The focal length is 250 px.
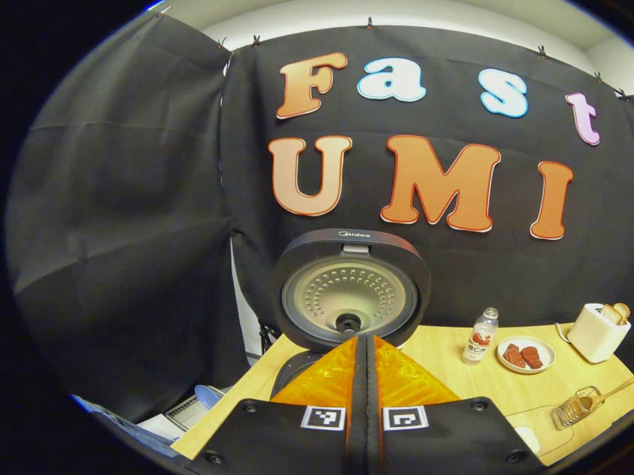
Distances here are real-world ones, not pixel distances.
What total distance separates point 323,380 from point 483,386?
1.935 ft

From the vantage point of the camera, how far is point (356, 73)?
26.36 inches

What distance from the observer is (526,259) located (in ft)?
1.917

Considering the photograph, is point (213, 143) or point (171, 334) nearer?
point (171, 334)

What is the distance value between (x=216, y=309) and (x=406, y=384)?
106.0 cm

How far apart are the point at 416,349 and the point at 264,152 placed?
3.152ft

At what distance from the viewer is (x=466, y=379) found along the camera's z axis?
0.420m

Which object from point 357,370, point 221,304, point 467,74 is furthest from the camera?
point 221,304

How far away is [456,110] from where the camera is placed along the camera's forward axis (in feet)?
1.898

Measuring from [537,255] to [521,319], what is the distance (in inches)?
11.80

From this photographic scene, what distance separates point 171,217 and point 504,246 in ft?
3.721

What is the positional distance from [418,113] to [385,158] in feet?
0.692

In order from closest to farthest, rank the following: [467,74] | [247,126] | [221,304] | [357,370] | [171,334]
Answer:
[357,370], [467,74], [171,334], [247,126], [221,304]

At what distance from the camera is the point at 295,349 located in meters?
0.647

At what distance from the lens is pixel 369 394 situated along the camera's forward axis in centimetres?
7.8

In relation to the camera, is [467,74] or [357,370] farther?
[467,74]

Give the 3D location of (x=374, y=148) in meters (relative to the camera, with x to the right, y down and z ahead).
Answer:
(0.174, -0.325, 0.705)

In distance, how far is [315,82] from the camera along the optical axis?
0.729m

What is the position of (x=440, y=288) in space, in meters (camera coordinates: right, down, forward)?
(0.410, 0.199, 0.717)

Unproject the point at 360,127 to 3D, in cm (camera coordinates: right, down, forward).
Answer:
(13.0, -41.3, 70.7)

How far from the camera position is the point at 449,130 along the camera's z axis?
1.985 feet

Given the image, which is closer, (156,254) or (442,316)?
(156,254)

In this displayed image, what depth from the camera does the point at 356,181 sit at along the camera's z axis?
2.466ft
